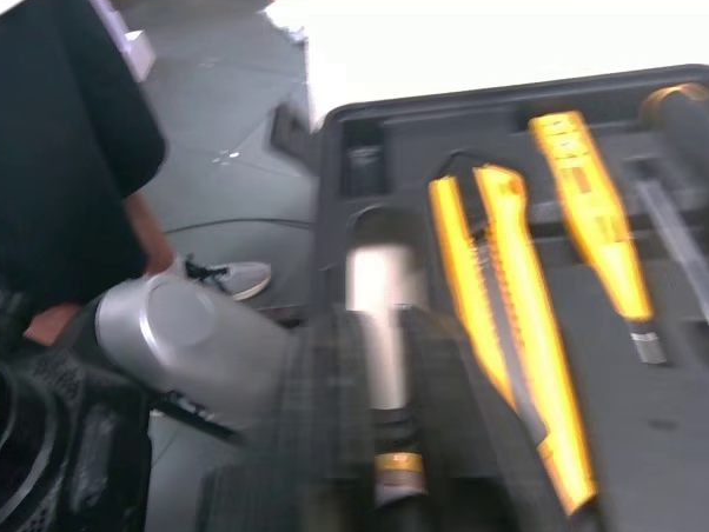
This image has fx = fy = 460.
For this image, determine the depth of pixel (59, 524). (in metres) Approx. 0.222 meters
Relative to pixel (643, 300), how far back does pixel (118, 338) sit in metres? Approx. 0.182 meters
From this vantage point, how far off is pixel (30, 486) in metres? Approx. 0.218 meters
